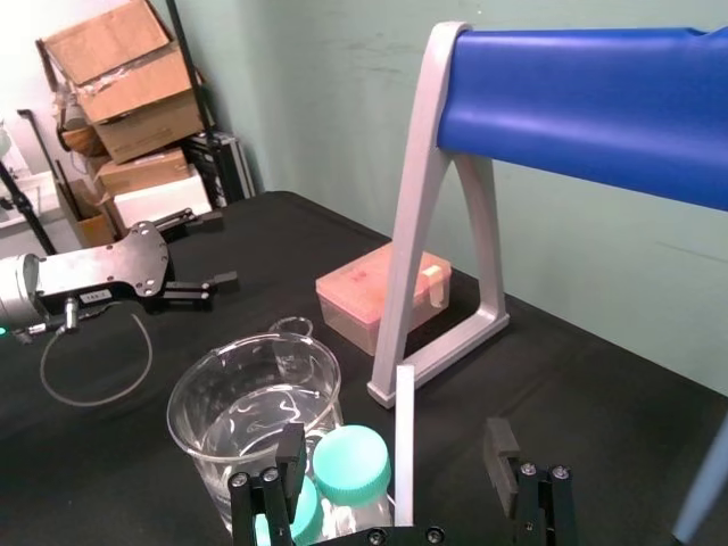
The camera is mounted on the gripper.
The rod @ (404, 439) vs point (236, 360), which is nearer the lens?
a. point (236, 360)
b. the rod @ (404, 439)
b
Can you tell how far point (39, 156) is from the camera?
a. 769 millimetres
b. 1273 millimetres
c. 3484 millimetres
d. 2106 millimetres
d
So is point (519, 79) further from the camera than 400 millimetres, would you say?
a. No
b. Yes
a
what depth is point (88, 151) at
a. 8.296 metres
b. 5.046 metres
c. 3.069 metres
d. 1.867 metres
d
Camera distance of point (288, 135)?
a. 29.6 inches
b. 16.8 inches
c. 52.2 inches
c
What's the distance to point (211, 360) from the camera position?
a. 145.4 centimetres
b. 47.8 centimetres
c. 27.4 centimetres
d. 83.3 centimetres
c
